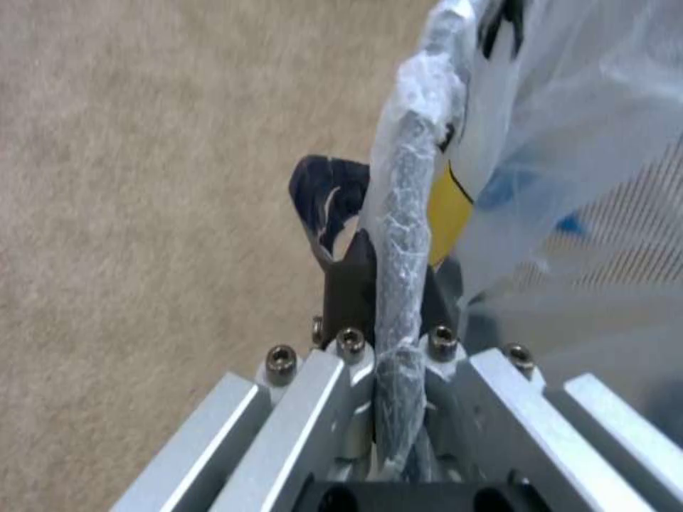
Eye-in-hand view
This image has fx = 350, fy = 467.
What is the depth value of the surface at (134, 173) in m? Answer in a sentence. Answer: The surface at (134, 173) sits about 0.455 metres away.
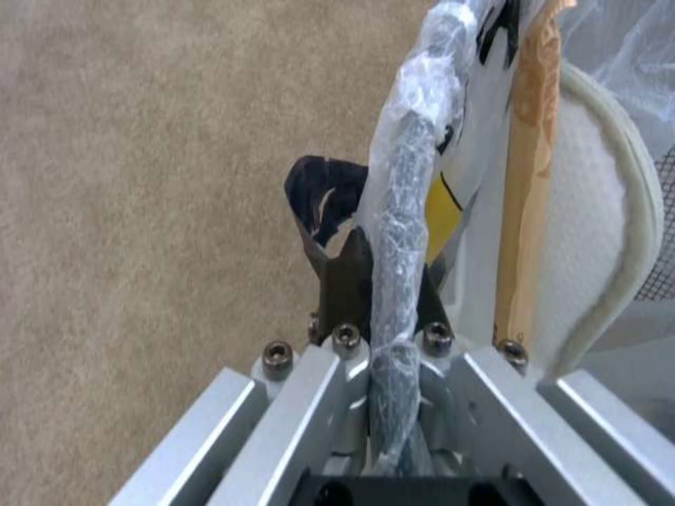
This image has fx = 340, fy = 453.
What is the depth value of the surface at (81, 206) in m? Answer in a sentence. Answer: The surface at (81, 206) sits about 0.448 metres away.
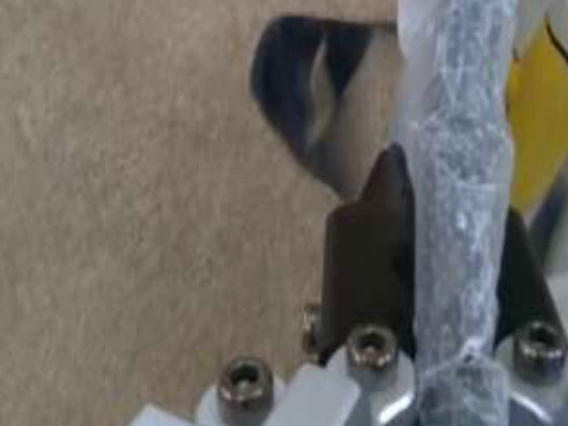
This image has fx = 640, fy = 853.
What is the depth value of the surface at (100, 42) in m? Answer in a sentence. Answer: The surface at (100, 42) sits about 0.467 metres away.
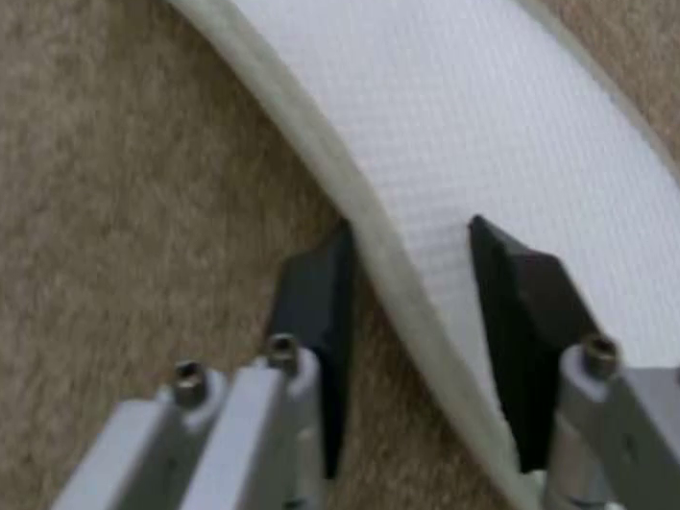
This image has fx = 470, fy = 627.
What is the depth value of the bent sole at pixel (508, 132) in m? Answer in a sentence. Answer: The bent sole at pixel (508, 132) sits about 0.155 metres away.
